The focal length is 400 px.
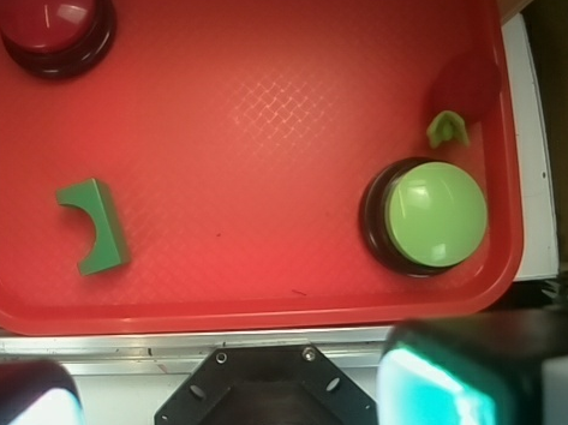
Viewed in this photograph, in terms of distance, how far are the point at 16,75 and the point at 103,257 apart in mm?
166

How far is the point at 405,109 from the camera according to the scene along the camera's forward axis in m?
0.321

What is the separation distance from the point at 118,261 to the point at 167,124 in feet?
0.358

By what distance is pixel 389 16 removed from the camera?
329 mm

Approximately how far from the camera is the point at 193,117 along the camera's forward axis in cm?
29.8

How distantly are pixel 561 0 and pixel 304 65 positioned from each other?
0.695 ft

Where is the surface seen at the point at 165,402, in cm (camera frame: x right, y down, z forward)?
(-8.0, 13.0, 25.3)

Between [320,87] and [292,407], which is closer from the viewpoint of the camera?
[292,407]

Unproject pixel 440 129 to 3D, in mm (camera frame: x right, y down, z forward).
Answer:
(111, -59, 297)

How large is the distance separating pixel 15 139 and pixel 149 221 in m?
0.123

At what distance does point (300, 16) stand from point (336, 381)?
275mm

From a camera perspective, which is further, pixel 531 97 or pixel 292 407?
pixel 531 97

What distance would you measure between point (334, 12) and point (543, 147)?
0.201 m

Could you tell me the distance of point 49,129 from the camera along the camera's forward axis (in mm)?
284

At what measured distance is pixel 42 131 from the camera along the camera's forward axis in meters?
0.283

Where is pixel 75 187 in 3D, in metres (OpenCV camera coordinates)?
(-0.144, -0.018, 0.260)

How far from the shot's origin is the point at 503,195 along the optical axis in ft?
1.024

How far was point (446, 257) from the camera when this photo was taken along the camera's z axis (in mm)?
276

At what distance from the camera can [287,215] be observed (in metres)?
0.300

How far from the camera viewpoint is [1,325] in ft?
0.863
